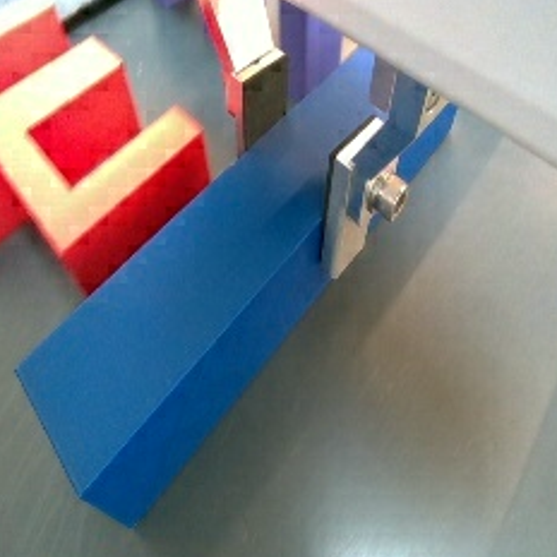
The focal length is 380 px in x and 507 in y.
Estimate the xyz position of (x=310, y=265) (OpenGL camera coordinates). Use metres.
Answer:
(0.013, 0.004, -0.151)

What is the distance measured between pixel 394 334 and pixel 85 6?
0.881 ft

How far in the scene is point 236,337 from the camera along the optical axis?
128 millimetres

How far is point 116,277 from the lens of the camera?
5.07 inches

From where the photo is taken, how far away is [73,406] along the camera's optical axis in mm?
109

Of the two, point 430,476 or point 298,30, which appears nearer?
point 430,476

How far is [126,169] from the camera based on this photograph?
15.1 centimetres

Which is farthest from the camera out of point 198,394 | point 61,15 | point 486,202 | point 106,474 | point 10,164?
point 61,15

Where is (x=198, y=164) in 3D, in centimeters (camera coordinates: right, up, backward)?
(-3.6, 3.8, -16.7)

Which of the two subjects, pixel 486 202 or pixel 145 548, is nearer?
pixel 145 548

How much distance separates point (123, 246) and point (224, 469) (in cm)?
7.9

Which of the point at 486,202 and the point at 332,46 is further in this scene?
the point at 332,46

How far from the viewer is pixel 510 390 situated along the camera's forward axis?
0.446 ft

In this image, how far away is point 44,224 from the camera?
0.457 feet

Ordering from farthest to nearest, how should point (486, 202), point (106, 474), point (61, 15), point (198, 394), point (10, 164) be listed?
point (61, 15)
point (486, 202)
point (10, 164)
point (198, 394)
point (106, 474)

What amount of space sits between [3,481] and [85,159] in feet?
0.39

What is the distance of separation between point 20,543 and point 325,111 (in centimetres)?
16.7

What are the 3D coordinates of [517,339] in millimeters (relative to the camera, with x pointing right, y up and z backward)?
(92, -18, -145)

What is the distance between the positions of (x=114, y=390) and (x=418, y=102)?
0.364 feet

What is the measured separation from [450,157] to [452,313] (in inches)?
2.87

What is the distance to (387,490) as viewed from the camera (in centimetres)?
12.2

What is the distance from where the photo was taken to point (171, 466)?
0.13m

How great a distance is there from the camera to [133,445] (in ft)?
0.35
